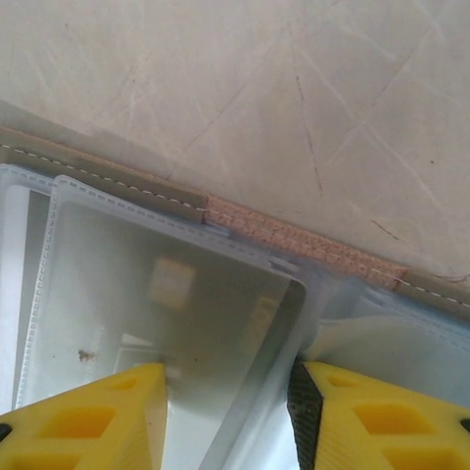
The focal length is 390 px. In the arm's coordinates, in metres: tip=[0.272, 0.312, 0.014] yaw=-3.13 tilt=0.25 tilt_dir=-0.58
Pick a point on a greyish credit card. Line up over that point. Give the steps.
Greyish credit card: at (211, 313)
Spot straight below the gripper: (232, 381)
Gap right in the picture: about -0.004 m
Gap up in the picture: about 0.021 m
Picture right, in the arm's axes = (cos(yaw), sin(yaw)) = (cos(-3.13), sin(-3.13)) = (-1.000, -0.012)
Picture up, in the arm's axes = (-sin(yaw), cos(yaw)) = (0.012, -1.000)
Move = gap right * picture right + gap up * picture up = -0.004 * (-1.000, -0.012) + 0.021 * (0.012, -1.000) = (0.004, -0.021) m
Goal = tip + move = (0.272, 0.312) + (0.004, -0.021) = (0.276, 0.291) m
Length of the move = sqrt(0.004^2 + (-0.021)^2) = 0.021 m
Already lined up (within 0.02 m)? 0.021 >= 0.02, so no
